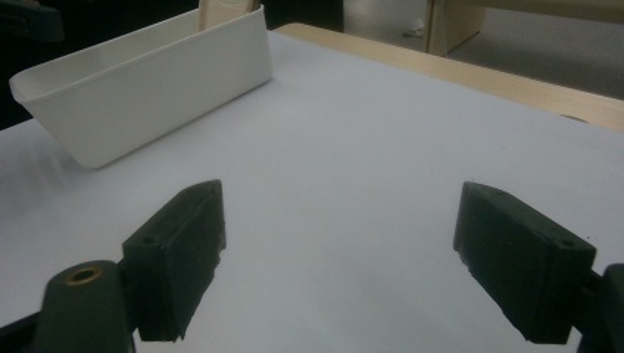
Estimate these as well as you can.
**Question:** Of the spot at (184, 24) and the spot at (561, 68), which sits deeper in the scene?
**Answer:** The spot at (561, 68)

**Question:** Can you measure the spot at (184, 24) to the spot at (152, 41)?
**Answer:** 2.0 inches

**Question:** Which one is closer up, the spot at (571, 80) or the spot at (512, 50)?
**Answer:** The spot at (571, 80)

